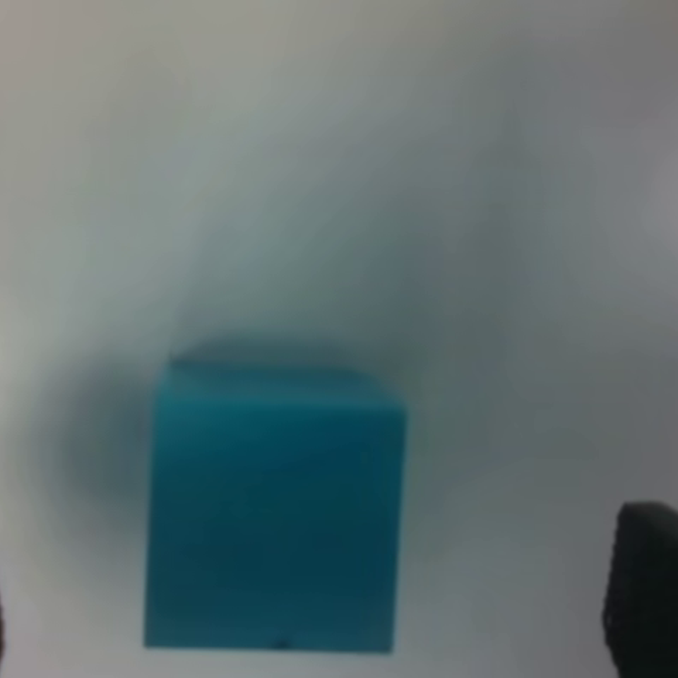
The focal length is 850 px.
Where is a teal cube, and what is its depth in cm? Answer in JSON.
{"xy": [274, 507], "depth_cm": 12.4}
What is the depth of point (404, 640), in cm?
15.3
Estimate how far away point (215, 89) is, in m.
0.144
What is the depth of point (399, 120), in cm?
14.5
